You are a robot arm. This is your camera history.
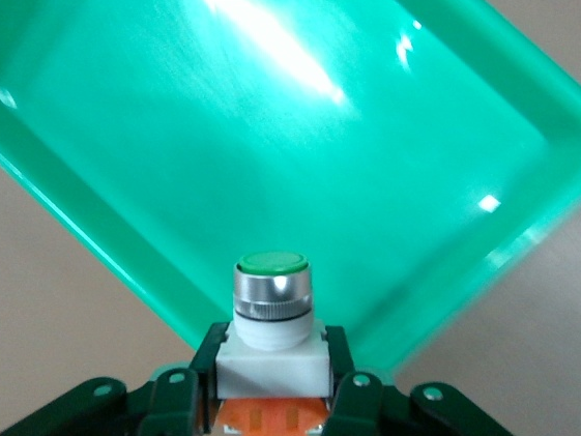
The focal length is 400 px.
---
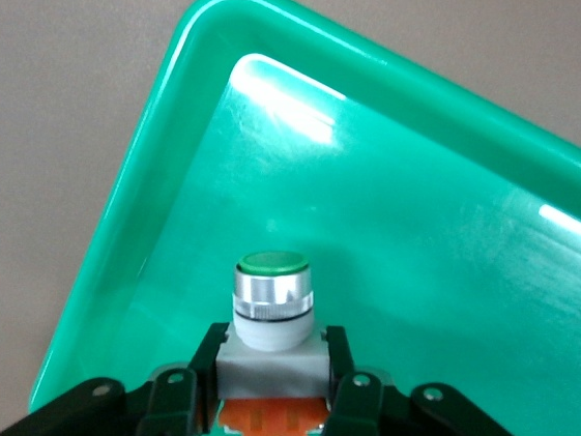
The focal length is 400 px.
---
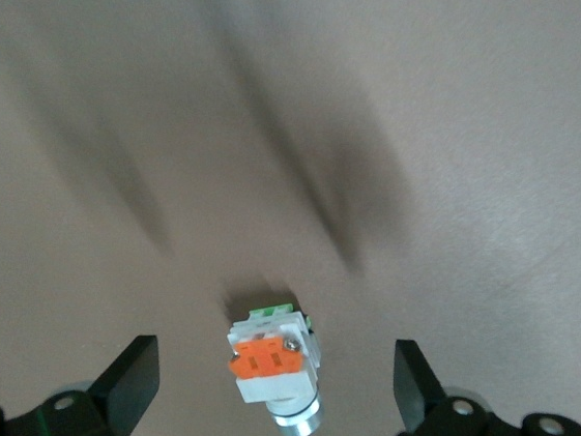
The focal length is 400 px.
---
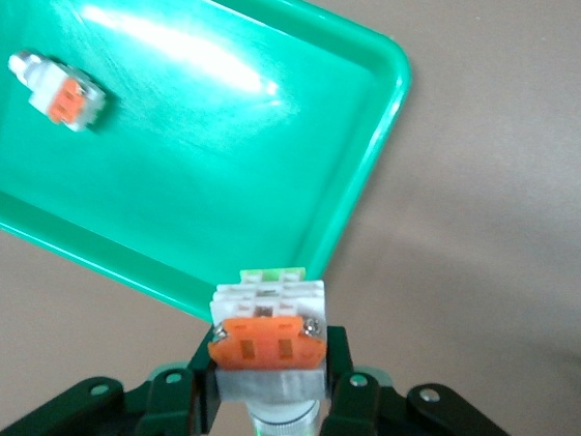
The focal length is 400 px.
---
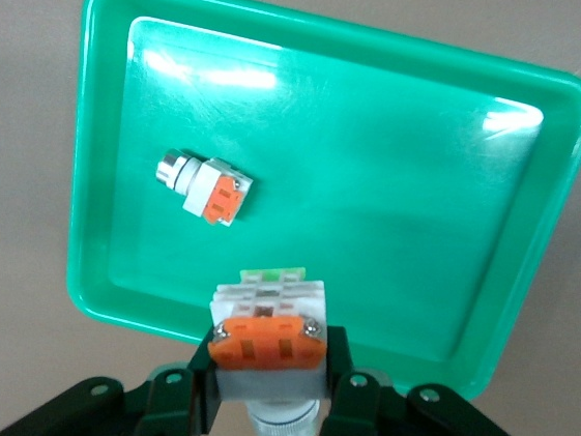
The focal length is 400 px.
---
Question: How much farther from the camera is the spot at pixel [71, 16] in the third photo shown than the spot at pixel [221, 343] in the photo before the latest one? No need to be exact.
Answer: 50 mm.

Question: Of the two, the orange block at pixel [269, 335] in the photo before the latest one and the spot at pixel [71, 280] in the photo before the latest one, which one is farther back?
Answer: The spot at pixel [71, 280] in the photo before the latest one.

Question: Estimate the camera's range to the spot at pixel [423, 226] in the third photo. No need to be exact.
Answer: Approximately 181 mm.

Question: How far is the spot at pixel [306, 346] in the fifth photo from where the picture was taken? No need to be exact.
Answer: Approximately 121 mm.

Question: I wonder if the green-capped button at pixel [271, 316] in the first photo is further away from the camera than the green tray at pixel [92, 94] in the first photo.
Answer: No.

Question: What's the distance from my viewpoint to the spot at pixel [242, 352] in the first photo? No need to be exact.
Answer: Approximately 135 mm.

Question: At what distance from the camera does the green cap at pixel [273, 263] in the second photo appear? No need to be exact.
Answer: Approximately 137 mm.

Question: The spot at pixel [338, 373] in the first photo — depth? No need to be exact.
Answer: Approximately 125 mm.

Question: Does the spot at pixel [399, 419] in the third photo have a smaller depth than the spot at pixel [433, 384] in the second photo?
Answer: No.

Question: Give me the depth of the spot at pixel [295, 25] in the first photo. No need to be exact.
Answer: Approximately 232 mm.

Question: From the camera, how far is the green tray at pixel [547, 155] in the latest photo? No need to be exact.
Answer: Approximately 266 mm.

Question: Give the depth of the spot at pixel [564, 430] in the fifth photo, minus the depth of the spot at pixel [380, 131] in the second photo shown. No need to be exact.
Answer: 162 mm.

